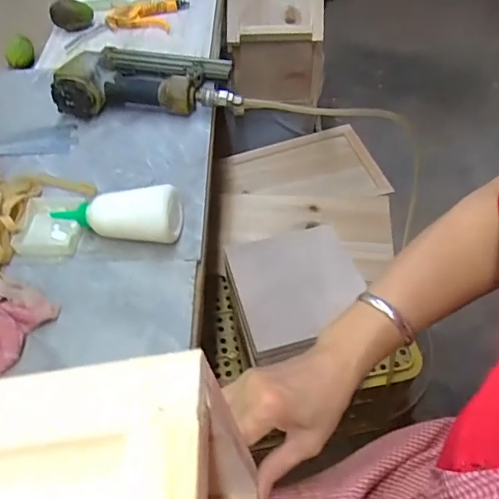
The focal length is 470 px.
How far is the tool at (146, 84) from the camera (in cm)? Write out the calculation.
Edges: (50, 84), (230, 76)
True span parallel to the image plane ≈ 27.2 cm
Apparent span = sqrt((230 - 50)^2 + (84 - 76)^2) = 180 px
Depth = focal length * true span / apparent span = 470 * 27.2 / 180 = 71.0 cm
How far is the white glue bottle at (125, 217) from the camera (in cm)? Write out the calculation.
Edges: (50, 213), (183, 213)
True span parallel to the image plane ≈ 15.7 cm
Apparent span = 183 - 50 = 133 px
Depth = focal length * true span / apparent span = 470 * 15.7 / 133 = 55.5 cm
